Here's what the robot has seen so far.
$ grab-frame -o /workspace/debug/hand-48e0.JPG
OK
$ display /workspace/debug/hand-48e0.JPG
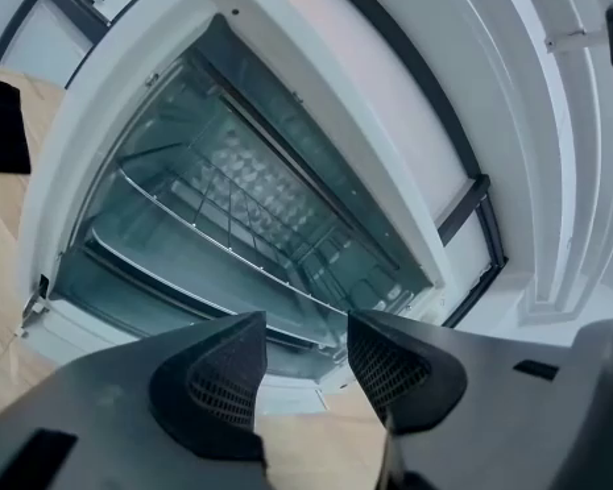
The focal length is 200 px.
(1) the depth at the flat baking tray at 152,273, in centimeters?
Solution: 12.5 cm
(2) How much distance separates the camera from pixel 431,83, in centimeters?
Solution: 63.4 cm
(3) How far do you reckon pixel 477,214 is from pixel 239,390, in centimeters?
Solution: 140.9 cm
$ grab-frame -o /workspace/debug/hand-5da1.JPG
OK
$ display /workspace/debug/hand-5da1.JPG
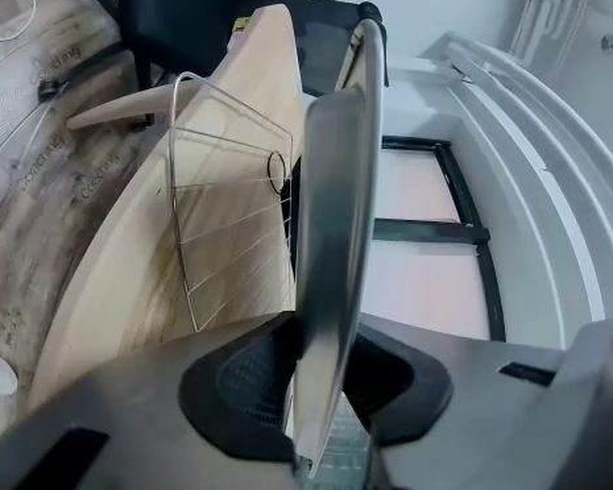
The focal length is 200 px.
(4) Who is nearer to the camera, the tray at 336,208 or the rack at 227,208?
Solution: The tray
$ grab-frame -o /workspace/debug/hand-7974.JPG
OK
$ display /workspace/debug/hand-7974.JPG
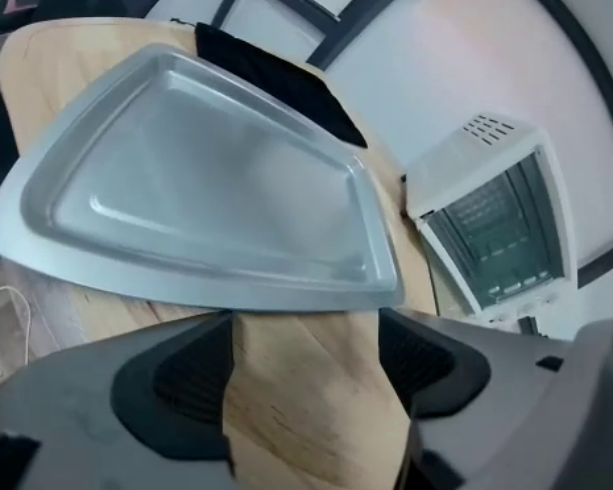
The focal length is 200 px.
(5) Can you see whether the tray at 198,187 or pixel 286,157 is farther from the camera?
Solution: Pixel 286,157
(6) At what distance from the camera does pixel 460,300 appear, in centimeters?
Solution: 36.7 cm
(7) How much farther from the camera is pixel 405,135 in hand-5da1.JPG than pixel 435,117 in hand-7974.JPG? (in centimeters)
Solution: 73.6 cm
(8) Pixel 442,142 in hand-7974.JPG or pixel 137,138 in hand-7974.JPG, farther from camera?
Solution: Pixel 442,142 in hand-7974.JPG
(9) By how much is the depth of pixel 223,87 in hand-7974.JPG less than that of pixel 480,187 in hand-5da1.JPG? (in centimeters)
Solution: 88.7 cm
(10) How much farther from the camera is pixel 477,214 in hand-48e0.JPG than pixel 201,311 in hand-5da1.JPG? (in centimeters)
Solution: 85.0 cm
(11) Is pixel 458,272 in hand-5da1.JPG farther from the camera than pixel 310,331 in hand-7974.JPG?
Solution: Yes
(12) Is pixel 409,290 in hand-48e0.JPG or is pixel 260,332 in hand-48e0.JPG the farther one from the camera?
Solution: Pixel 409,290 in hand-48e0.JPG
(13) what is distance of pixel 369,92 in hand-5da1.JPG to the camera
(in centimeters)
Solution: 5.0 cm
